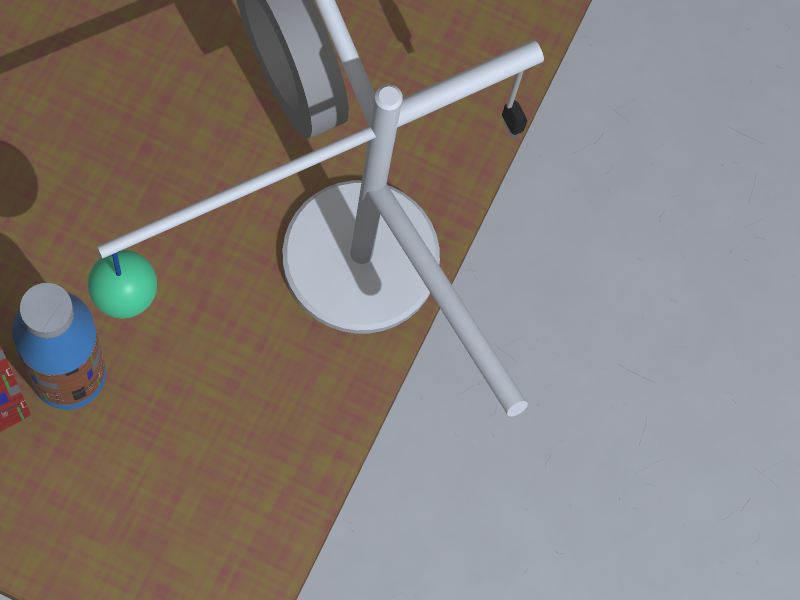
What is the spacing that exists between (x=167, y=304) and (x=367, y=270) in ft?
0.440

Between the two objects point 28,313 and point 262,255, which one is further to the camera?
point 262,255

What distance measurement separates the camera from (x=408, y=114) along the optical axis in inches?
44.39

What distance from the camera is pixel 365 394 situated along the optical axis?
1350 mm

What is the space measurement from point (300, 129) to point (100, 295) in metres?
0.168

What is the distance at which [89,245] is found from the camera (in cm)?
136.6

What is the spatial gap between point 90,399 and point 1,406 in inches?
2.86

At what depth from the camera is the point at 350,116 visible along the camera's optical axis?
55.31 inches

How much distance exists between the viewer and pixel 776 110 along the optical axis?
230.6 centimetres

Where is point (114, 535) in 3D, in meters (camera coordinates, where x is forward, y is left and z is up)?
(1.313, 0.183, -0.151)

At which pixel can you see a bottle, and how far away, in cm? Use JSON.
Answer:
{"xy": [59, 347], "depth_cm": 121.5}

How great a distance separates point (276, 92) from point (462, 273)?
0.981 metres

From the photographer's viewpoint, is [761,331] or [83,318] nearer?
[83,318]

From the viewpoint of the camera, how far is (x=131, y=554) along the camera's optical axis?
1.310m

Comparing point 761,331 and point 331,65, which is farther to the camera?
point 761,331

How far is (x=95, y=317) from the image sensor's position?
135.2 centimetres

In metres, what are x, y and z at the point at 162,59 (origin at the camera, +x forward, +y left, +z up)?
(1.407, 0.163, 0.165)

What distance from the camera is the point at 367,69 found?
1.416 meters
